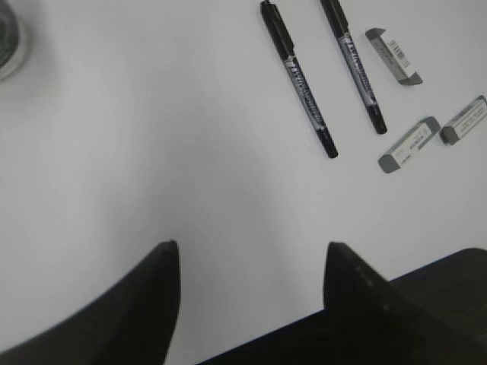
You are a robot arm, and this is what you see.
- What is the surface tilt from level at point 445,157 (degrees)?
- 0°
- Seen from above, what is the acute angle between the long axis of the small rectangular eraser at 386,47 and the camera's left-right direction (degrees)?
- 46°
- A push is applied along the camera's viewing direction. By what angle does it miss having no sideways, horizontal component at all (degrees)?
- 16°
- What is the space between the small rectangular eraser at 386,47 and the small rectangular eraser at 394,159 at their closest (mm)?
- 32 millimetres
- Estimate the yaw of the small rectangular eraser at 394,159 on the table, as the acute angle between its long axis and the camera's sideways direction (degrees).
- 40°
